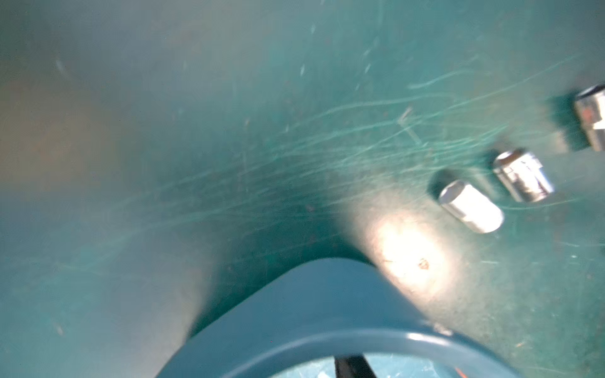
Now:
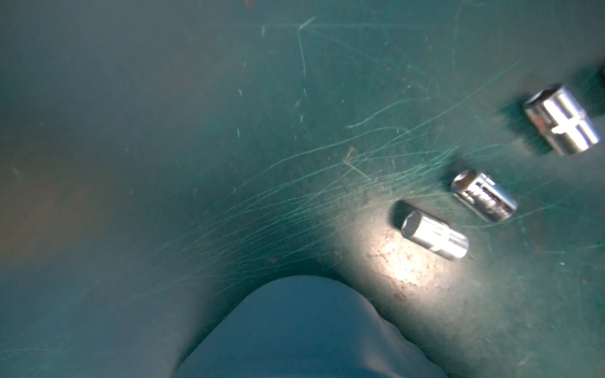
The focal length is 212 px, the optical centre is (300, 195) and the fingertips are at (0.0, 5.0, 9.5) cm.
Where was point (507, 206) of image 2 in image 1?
[544, 189]
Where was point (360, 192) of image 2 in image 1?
[407, 154]
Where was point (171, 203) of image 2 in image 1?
[219, 131]
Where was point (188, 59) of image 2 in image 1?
out of view
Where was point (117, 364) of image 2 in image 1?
[130, 290]
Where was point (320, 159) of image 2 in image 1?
[377, 113]
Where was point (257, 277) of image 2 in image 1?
[291, 223]
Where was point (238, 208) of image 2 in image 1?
[287, 149]
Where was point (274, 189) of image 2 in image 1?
[326, 136]
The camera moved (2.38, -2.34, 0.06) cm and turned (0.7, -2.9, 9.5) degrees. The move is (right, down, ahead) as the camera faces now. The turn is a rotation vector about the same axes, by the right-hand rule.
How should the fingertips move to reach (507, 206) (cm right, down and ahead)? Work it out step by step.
Same point in image 1: (544, 189)
Lens distortion: small
With the camera's turn undone = (544, 189) rotated by (-0.7, 2.9, -9.5) degrees = (566, 148)
Parallax in x = 566 − 507 = 59 px
Pixels from centre = 566 − 300 = 266 px
Depth = (focal length × move right − pixels from centre × move ahead) ÷ parallax = (212 × 2.38 − 266 × 0.06) ÷ 59 = (504.56 − 15.96) ÷ 59 = 488.6 ÷ 59 = 8.3 cm
Right of the camera = (x − centre x) × depth ÷ focal length = (507 − 300) × 8.3 ÷ 212 = 8.1 cm
Down from the camera = (y − centre y) × depth ÷ focal length = (206 − 195) × 8.3 ÷ 212 = 0.4 cm
Offset = (right, down, depth) − fingertips = (8.1, 0.4, 8.3) − (0.0, 5.0, 9.5) = (8.1, -4.6, -1.2) cm
Would closing now pinch that exact spot? no
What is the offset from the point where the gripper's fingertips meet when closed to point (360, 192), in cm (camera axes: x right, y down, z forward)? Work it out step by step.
Same point in image 1: (407, 154)
Lens distortion: small
With the camera's turn undone = (407, 154) rotated by (-0.7, 2.9, -9.5) degrees = (412, 137)
Parallax in y = 137 − 192 = -55 px
Pixels from centre = 137 − 195 = -58 px
Depth = (focal length × move down − pixels from centre × move ahead) ÷ parallax = (212 × (-2.34) − (-58) × 0.06) ÷ (-55) = (-496.08 − (-3.48)) ÷ (-55) = -492.6 ÷ (-55) = 9.0 cm
Right of the camera = (x − centre x) × depth ÷ focal length = (360 − 300) × 9.0 ÷ 212 = 2.5 cm
Down from the camera = (y − centre y) × depth ÷ focal length = (192 − 195) × 9.0 ÷ 212 = -0.1 cm
Offset = (right, down, depth) − fingertips = (2.5, -0.1, 9.0) − (0.0, 5.0, 9.5) = (2.5, -5.1, -0.5) cm
Would closing now pinch that exact spot? no
